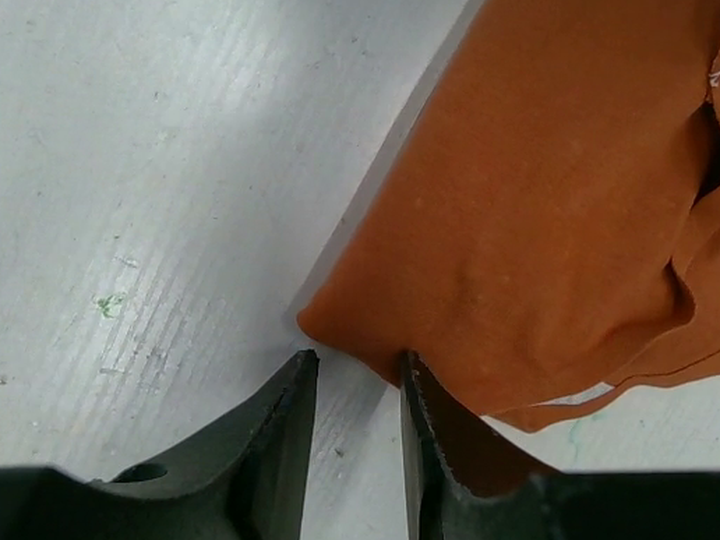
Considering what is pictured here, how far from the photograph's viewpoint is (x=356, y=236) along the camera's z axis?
0.140 meters

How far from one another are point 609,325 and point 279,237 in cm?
9.6

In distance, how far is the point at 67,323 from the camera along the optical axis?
0.141 m

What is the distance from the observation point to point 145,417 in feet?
0.493

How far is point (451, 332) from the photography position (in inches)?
5.78

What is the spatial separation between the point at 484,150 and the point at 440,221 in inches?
0.83

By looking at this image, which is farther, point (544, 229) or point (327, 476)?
point (327, 476)

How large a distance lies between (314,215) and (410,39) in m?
0.051

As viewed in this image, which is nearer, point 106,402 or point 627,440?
point 106,402

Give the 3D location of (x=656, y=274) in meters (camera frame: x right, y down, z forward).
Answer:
(0.085, 0.001, 0.151)

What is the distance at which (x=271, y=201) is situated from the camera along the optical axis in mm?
142

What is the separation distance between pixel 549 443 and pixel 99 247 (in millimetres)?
144

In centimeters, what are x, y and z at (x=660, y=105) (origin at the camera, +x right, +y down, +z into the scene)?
(7.8, -4.3, 13.6)

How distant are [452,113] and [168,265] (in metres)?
0.082

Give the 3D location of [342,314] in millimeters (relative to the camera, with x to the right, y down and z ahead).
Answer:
(-4, 12, 144)

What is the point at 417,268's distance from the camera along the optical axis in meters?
0.141

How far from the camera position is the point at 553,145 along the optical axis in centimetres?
13.7

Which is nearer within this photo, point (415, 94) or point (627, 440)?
point (415, 94)

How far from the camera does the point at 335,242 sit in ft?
0.481

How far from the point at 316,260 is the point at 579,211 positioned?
0.072 metres

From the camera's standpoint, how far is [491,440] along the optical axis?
0.281ft
